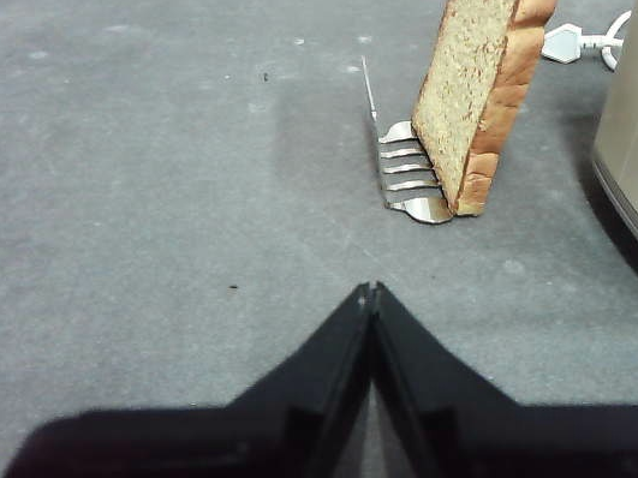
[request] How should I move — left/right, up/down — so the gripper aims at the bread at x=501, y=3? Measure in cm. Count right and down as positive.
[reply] 6.5, -6.4
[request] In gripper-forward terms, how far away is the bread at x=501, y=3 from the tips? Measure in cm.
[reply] 17.1
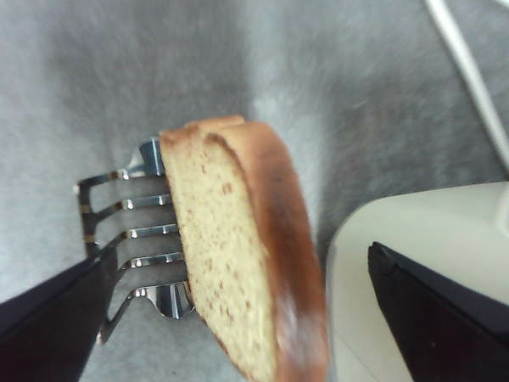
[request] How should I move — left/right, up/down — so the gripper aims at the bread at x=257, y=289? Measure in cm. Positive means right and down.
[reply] 0.5, 0.6
